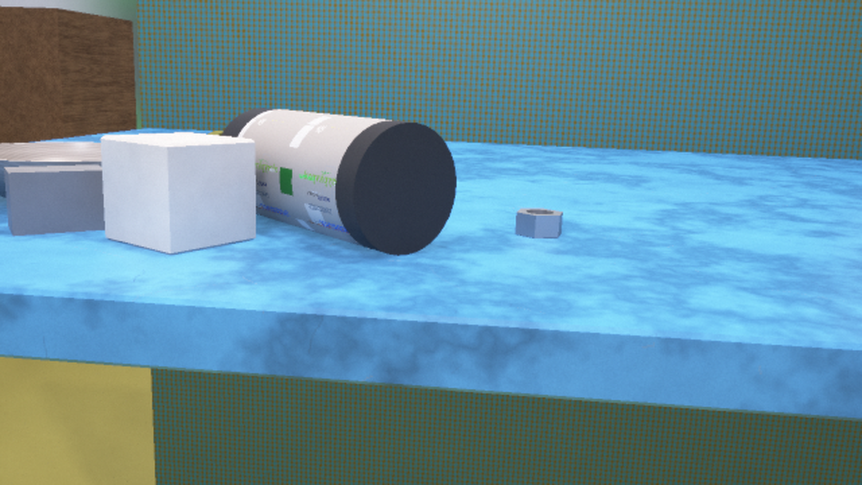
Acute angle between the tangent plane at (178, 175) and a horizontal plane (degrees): 90
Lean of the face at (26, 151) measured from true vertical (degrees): 27
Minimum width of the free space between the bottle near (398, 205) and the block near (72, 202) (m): 0.06
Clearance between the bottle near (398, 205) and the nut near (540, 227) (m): 0.06
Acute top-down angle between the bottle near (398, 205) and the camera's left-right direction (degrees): 48
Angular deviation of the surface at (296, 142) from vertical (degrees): 36
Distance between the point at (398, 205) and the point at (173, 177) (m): 0.11
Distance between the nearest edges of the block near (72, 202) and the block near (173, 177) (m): 0.02
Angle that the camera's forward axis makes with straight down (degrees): 78
